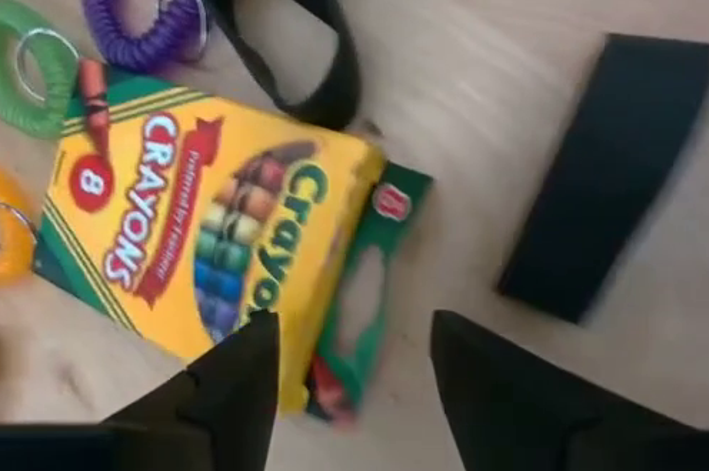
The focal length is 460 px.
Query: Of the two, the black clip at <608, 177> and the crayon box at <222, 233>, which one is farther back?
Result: The crayon box, it's more distant.
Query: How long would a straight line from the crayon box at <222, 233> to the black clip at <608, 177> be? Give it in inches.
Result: approx 3.7in
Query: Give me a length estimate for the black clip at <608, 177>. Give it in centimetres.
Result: About 6.2cm, I think.
